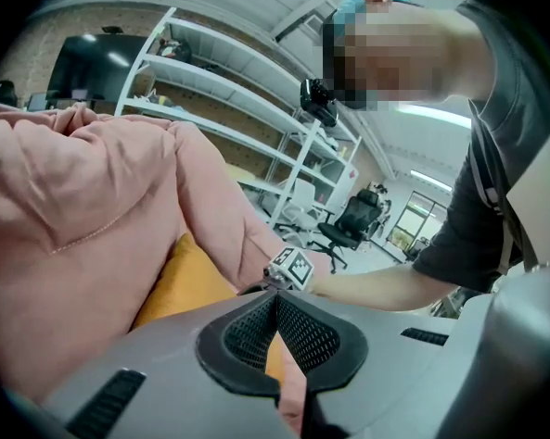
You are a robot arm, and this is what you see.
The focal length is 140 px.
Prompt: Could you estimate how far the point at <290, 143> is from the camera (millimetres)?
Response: about 2189 mm

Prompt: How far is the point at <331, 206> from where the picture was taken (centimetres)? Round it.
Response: about 258 cm

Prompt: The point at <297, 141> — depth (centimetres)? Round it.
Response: about 219 cm

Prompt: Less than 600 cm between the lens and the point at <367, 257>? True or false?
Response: true

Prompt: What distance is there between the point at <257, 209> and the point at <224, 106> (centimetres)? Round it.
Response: about 154 cm

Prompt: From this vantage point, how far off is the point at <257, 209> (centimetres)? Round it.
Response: about 210 cm

